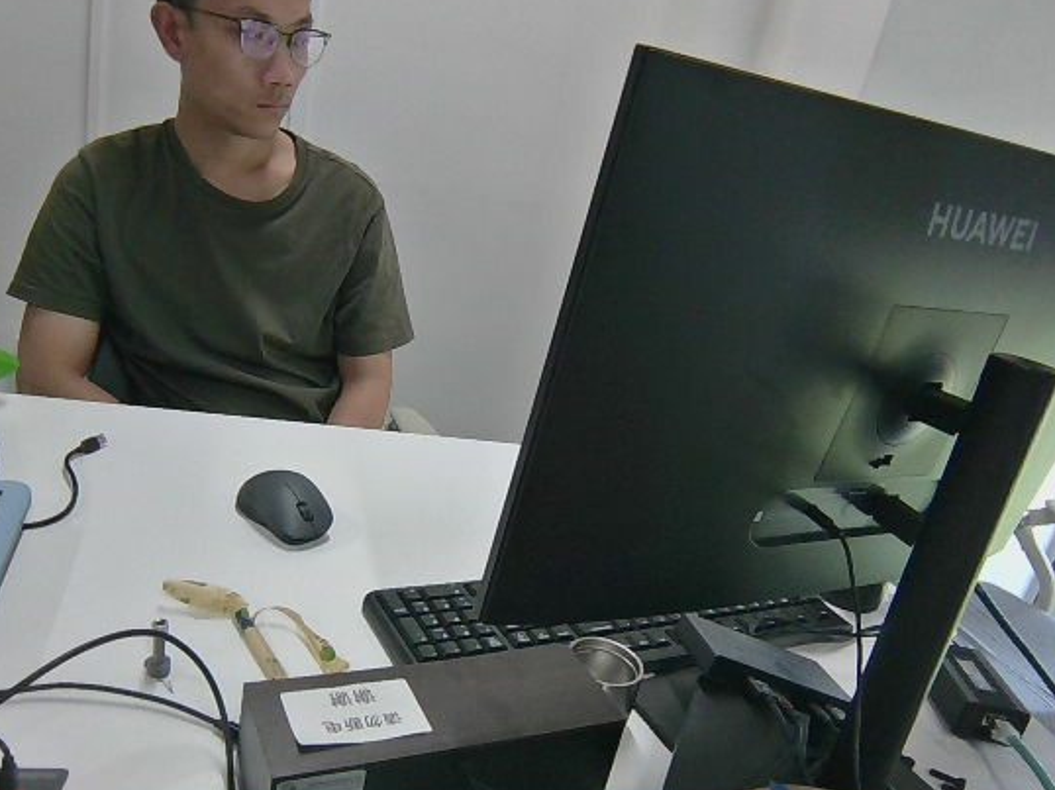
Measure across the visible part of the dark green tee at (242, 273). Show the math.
Real size ~ 49.8 cm
Opposite edges: (25, 247), (403, 293)
Apparent size = sqrt((403 - 25)**2 + (293 - 247)**2) = 381 px
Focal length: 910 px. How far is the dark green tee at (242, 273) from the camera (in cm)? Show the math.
Distance = focal length * real size / apparent size = 910 * 49.8 / 381 = 118.9 cm
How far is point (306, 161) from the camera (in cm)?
124.3
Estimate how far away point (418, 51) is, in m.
2.074
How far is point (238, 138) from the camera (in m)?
1.162
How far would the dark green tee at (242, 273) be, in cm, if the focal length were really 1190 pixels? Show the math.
Distance = focal length * real size / apparent size = 1190 * 49.8 / 381 = 155.5 cm
